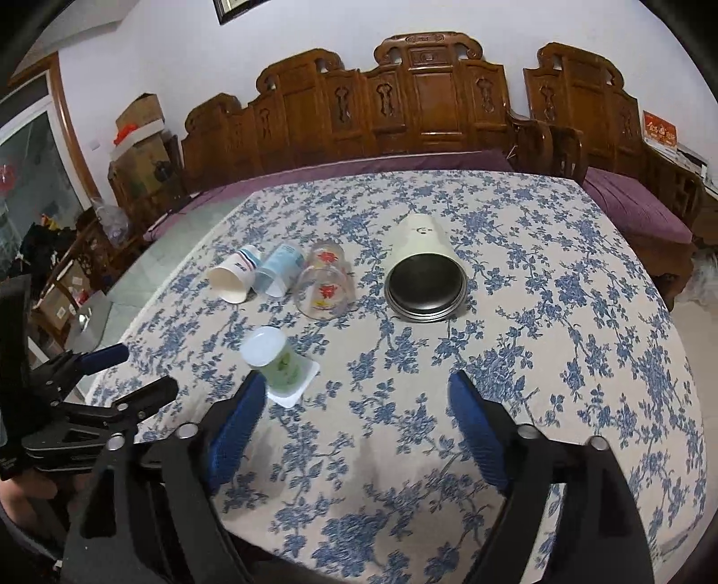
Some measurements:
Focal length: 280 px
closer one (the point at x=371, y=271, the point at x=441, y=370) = The point at x=441, y=370
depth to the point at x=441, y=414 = 23 centimeters
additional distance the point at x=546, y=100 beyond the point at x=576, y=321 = 54 centimeters
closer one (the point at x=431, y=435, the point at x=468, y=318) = The point at x=431, y=435
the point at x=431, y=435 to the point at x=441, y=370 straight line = 7 centimeters
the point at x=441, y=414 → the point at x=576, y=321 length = 21 centimeters
